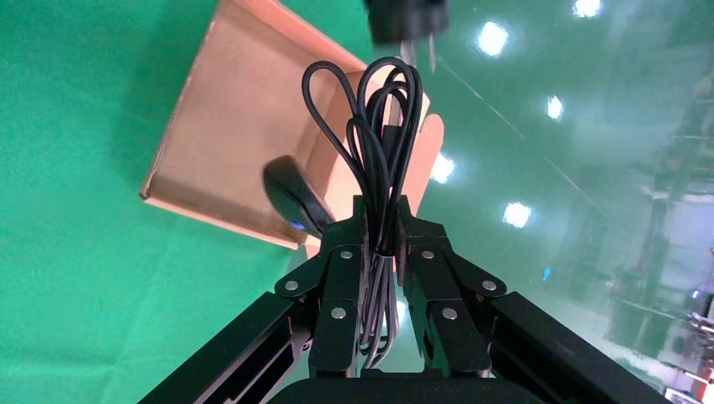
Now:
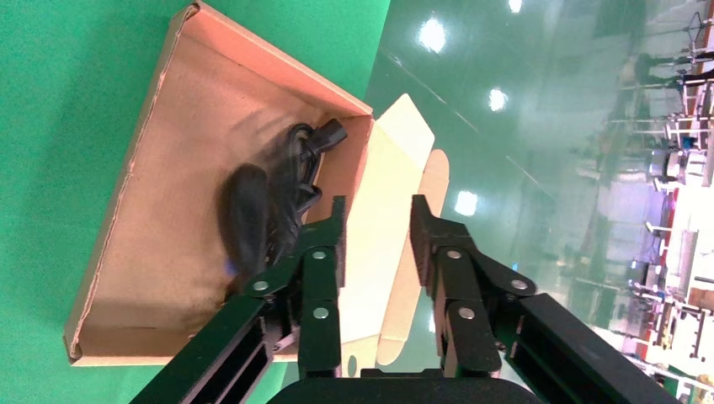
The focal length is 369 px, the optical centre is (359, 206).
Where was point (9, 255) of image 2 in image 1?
[112, 130]
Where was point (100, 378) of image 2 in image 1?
[156, 229]
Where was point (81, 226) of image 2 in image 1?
[155, 121]
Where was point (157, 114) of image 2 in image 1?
[212, 52]
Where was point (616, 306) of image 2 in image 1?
[671, 337]
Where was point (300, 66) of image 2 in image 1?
[315, 26]
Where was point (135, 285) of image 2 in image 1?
[184, 170]
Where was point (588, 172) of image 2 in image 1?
[649, 190]
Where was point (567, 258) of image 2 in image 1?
[616, 279]
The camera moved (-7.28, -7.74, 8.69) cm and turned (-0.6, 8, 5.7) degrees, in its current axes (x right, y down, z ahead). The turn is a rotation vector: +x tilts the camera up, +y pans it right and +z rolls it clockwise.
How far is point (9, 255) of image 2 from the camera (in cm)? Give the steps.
In image 1: (112, 130)
Lens distortion: small
Corrected for the turn = (112, 130) rotated by (0.6, -8, -5.7) degrees = (21, 148)
Parallax in y = 148 - 255 = -107 px
Pixels from centre = 148 - 206 = -58 px
Depth = (focal length * move down - pixels from centre * move ahead) / parallax = (369 * (-7.74) - (-58) * 8.69) / (-107) = (-2856.06 - (-504.02)) / (-107) = -2352.04 / (-107) = 22.0 cm
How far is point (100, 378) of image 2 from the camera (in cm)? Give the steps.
In image 1: (156, 229)
Lens distortion: small
Corrected for the turn = (156, 229) rotated by (0.6, -8, -5.7) degrees = (87, 252)
Parallax in y = 252 - 378 = -126 px
Pixels from centre = 252 - 206 = 46 px
Depth = (focal length * move down - pixels from centre * move ahead) / parallax = (369 * (-7.74) - 46 * 8.69) / (-126) = (-2856.06 - 399.74) / (-126) = -3255.8 / (-126) = 25.8 cm
